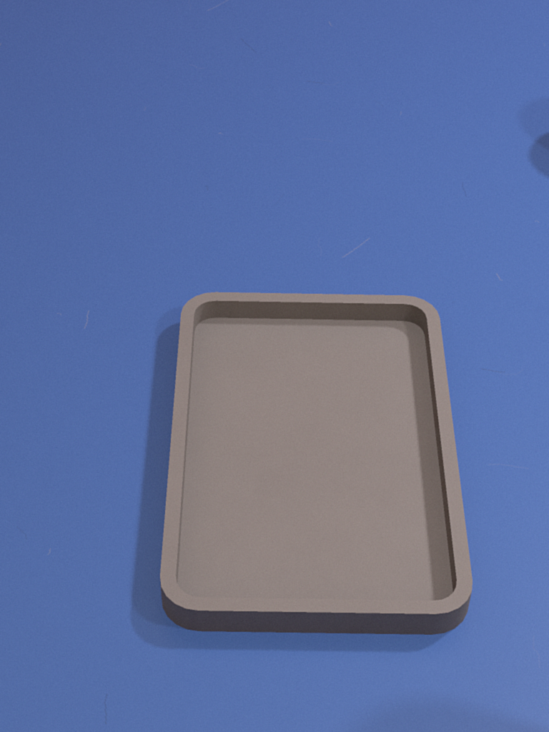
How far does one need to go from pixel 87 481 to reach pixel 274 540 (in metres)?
0.089

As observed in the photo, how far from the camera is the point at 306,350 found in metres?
0.652

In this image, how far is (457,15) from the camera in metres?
0.888

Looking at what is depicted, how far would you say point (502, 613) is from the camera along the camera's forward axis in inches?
21.59

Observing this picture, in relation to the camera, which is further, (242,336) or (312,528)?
(242,336)

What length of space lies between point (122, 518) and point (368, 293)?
18.8 centimetres

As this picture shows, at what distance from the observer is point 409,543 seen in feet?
1.868

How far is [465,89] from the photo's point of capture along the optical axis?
2.706 ft

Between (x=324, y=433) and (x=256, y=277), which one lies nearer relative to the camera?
(x=324, y=433)

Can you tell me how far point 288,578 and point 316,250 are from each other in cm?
21.7

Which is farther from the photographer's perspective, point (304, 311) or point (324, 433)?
point (304, 311)

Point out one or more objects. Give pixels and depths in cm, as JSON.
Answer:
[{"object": "tray", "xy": [313, 469], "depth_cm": 59.8}]

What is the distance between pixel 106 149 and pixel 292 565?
0.316 meters

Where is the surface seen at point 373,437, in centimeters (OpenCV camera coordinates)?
(4.5, 3.2, 61.3)

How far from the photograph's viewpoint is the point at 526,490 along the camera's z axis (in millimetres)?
596

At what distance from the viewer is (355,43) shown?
86.0 centimetres

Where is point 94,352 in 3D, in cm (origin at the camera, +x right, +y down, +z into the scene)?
(-8.7, -0.6, 65.3)

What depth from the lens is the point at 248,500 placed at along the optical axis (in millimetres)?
585
